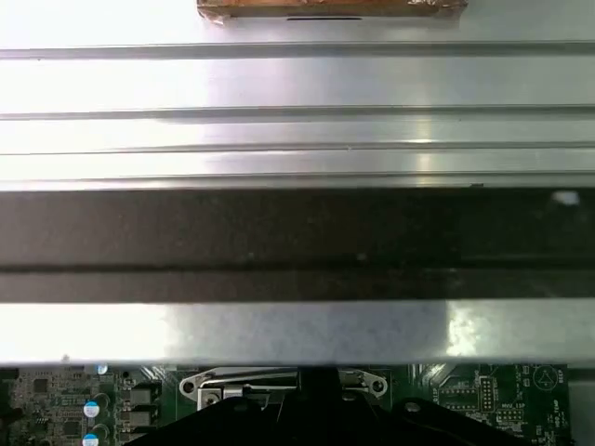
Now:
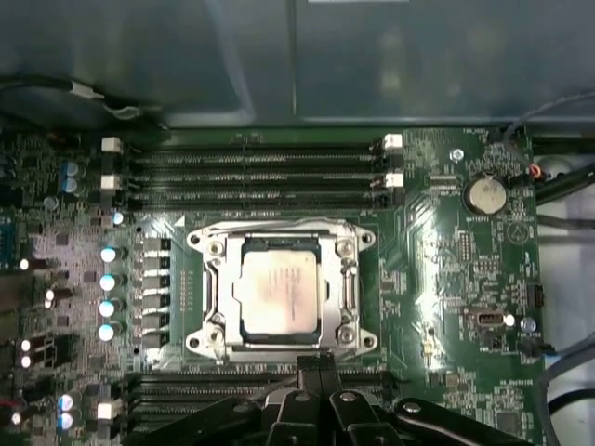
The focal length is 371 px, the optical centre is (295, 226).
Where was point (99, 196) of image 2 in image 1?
hidden
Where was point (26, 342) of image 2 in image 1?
out of view
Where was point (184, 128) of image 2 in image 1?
hidden
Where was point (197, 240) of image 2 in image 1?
[191, 386]
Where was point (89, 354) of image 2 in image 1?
out of view
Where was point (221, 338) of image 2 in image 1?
out of view
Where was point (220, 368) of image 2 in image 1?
out of view
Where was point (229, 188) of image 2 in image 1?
hidden
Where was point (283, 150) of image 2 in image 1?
hidden
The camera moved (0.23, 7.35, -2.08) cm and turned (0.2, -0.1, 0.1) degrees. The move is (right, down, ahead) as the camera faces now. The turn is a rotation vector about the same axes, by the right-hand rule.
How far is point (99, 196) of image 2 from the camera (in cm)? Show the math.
Same point in image 1: hidden, so can't triangulate
Depth ≈ 20.5 cm
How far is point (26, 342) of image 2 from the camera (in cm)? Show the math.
Same point in image 1: out of view, so can't triangulate
Depth ≈ 18.7 cm
